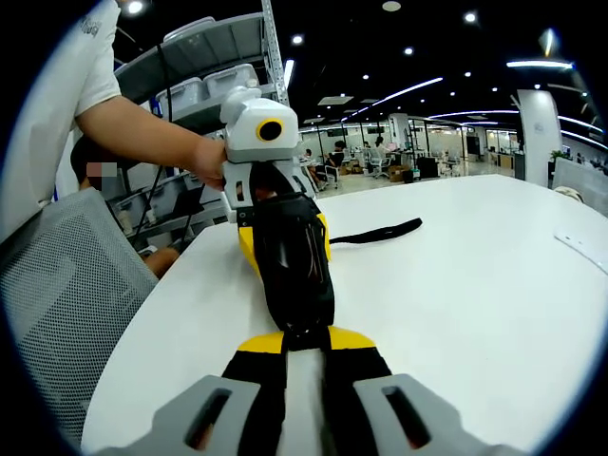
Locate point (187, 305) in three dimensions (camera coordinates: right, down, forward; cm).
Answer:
(-12.5, 7.3, 17.4)

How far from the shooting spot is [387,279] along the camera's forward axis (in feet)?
0.541

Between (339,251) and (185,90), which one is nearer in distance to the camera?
(339,251)

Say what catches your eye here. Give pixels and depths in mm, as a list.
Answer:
- case (295, 247): 115 mm

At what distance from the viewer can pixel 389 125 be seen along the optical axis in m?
4.867

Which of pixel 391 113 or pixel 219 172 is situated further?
pixel 391 113

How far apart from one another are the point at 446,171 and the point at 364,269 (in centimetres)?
518.8

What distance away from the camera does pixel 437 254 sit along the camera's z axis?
0.181 metres

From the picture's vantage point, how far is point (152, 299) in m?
0.187

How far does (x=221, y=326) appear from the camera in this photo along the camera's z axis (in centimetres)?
14.3

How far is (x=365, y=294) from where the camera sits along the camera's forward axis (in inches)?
6.05

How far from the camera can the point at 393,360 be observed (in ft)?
0.303

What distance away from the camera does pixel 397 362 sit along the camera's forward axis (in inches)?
3.56

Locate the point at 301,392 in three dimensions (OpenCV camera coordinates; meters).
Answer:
(-0.003, 0.086, 0.085)

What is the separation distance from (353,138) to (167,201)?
5.327 meters

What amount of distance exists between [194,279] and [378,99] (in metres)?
6.057

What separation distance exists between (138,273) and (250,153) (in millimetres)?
234

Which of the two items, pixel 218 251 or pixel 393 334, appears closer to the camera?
pixel 393 334
